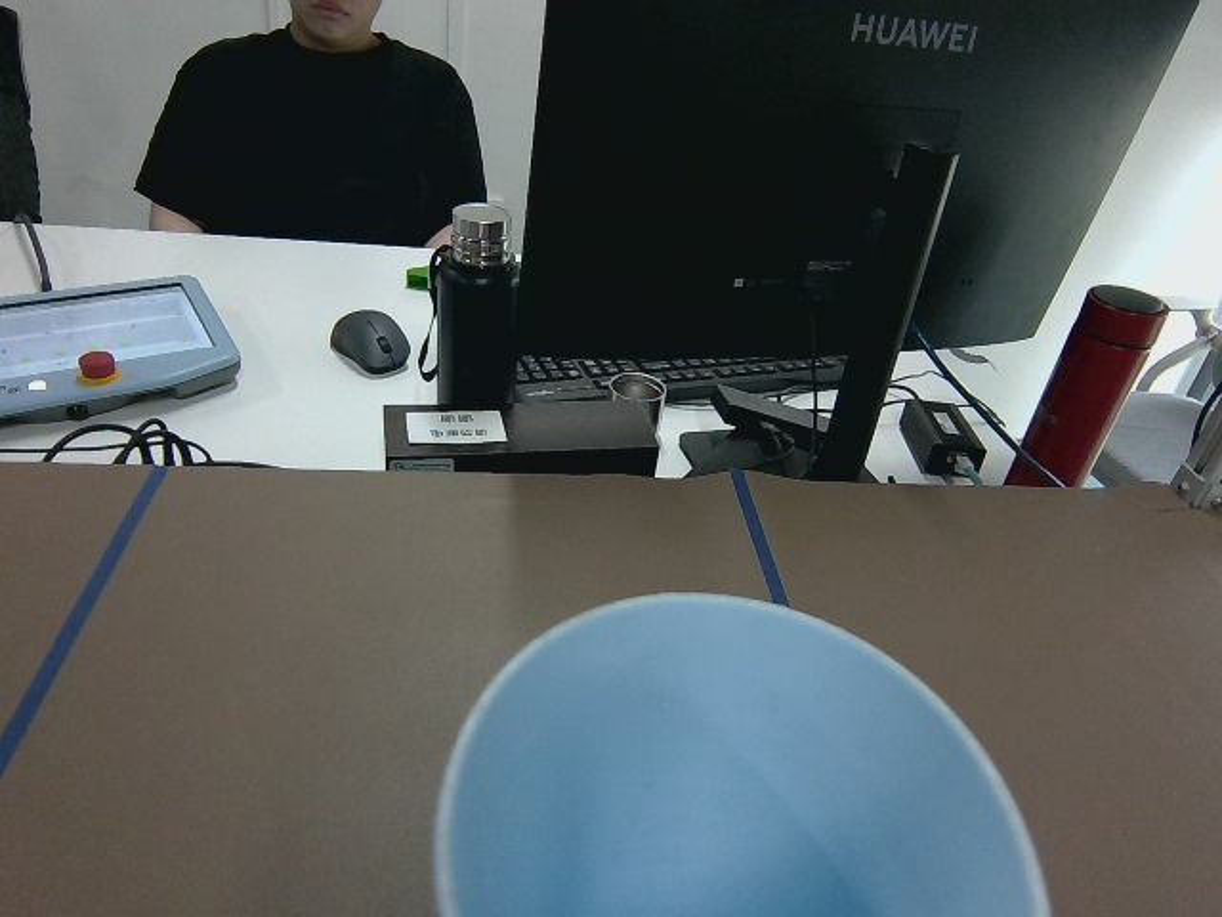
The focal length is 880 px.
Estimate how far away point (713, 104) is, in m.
0.613
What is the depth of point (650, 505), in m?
0.598
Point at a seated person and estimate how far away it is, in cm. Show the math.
Location: (316, 125)
Endpoints: (163, 110), (476, 128)
Size in pixels = √((476 - 163)² + (128 - 110)²) = 314 px
Real size ≈ 49.5 cm
Distance from the camera = focal length · real size / size in pixels = 880 · 49.5 / 314 = 138.7 cm
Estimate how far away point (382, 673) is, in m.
0.453
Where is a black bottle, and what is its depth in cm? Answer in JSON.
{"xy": [474, 308], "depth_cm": 70.7}
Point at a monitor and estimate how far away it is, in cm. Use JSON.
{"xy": [841, 172], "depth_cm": 66.5}
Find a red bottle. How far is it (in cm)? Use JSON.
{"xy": [1087, 392], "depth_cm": 73.4}
